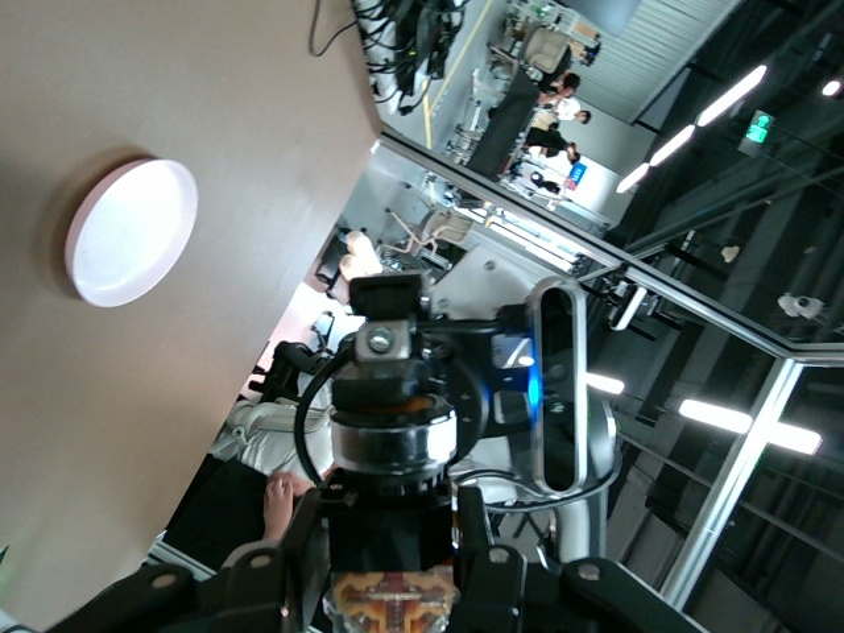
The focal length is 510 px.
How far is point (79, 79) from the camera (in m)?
0.44
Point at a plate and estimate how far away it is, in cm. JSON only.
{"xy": [133, 223], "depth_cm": 57.3}
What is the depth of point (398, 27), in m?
0.96
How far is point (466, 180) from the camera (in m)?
1.22
